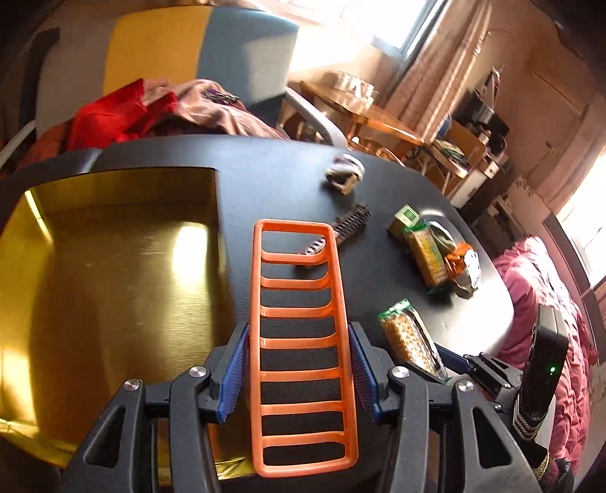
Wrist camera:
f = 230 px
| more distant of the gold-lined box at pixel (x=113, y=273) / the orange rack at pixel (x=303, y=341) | the gold-lined box |
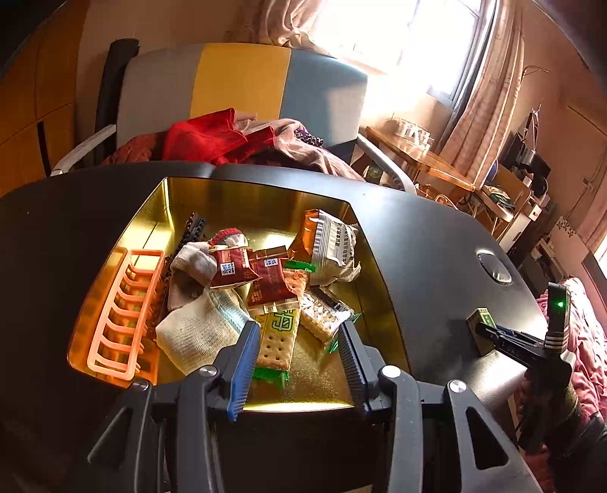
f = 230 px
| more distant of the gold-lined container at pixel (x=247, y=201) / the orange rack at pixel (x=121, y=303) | the gold-lined container |
